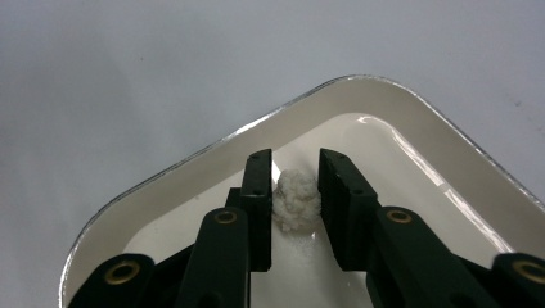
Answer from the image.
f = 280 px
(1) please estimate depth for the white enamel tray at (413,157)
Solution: 119 mm
